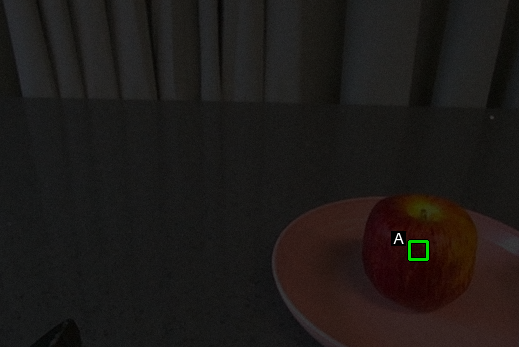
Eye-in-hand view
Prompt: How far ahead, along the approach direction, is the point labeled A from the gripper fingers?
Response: 17.5 cm ahead.

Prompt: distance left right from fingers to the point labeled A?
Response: 9.2 cm to the right or so.

